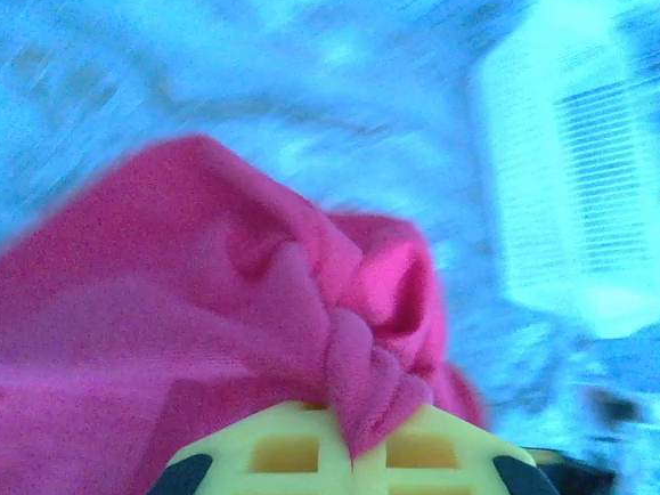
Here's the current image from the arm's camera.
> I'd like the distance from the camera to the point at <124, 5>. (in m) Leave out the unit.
0.280
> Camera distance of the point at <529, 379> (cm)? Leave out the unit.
51.3
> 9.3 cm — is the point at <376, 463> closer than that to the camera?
Yep.
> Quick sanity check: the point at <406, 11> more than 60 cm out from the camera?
Nope.
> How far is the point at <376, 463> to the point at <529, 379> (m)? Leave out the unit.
0.520
